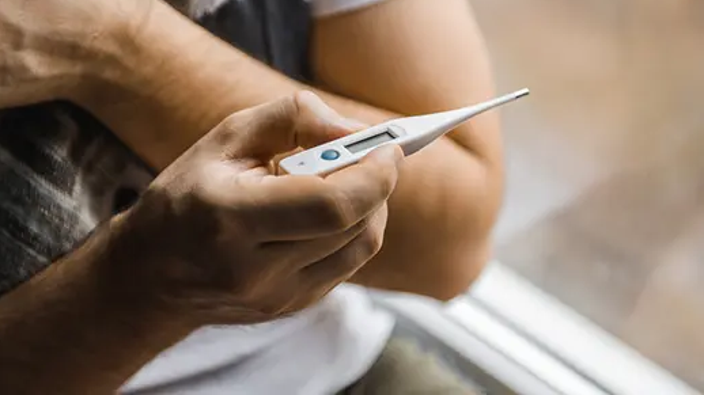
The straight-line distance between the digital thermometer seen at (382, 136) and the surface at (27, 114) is 243 mm.
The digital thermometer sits 789 mm from the camera.
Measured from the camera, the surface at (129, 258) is 848 mm away.
